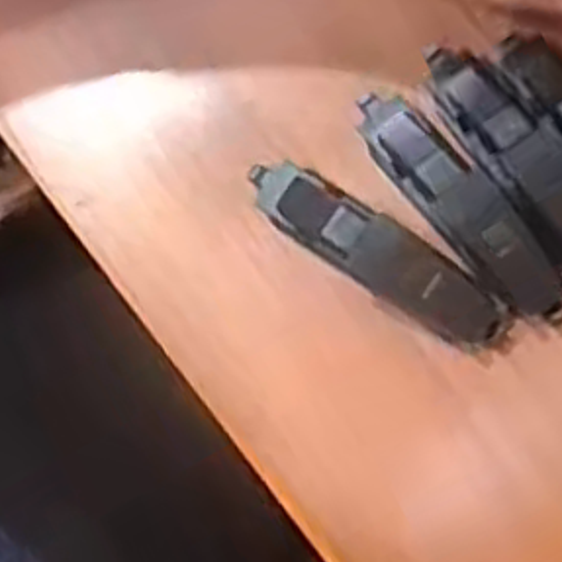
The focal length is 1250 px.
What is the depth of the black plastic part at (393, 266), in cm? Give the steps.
Edges: (254, 167), (497, 337)
Real span ≈ 8.3 cm
Span in pixels = sqrt((497 - 254)^2 + (337 - 167)^2) = 297 px
Distance = focal length * real span / span in pixels = 1250 * 8.3 / 297 = 34.9 cm
